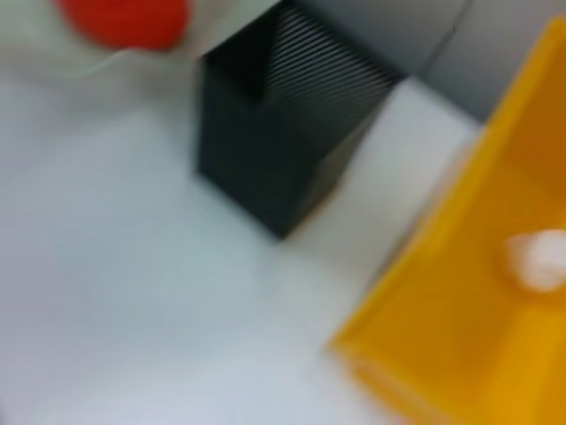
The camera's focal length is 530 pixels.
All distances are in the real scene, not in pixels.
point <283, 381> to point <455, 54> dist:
11.6 inches
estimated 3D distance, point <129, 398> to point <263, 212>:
4.9 inches
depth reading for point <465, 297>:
13.2 inches
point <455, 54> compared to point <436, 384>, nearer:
point <436, 384>
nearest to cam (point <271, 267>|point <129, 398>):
point <129, 398>
